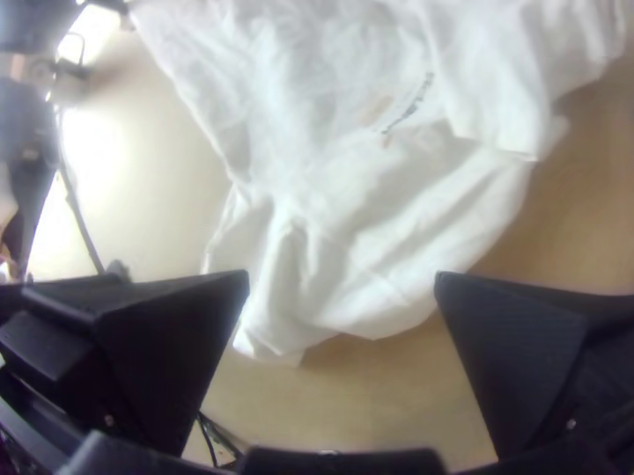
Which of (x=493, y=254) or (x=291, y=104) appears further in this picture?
(x=291, y=104)

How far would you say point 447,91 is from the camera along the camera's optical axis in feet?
0.56

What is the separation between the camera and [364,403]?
245 millimetres

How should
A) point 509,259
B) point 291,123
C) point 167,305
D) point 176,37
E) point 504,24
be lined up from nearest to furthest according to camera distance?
point 167,305, point 504,24, point 509,259, point 291,123, point 176,37

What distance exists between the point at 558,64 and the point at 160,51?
43.6cm

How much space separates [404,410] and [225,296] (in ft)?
0.74

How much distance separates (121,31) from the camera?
1.054ft

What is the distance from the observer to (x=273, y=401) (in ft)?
0.88

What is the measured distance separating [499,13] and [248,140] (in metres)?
0.24

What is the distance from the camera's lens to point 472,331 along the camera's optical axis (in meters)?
0.08

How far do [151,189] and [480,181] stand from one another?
31.6 cm

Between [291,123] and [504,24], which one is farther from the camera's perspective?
[291,123]

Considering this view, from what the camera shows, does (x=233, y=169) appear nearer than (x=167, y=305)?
No

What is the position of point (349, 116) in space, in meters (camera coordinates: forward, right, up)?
(0.235, 0.026, 0.100)

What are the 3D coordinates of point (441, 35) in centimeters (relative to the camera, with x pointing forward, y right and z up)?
(16.8, 8.8, 14.4)

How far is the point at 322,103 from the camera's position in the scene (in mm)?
241

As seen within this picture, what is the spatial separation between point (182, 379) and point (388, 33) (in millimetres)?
287

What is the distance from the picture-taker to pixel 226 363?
10.99 inches

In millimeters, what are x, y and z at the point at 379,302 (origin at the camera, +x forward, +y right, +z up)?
(197, 41, -44)

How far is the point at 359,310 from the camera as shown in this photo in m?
0.20

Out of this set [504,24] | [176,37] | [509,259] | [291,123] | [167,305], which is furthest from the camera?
[176,37]

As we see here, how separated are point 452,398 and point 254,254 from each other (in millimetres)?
217

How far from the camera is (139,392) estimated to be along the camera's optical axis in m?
0.05
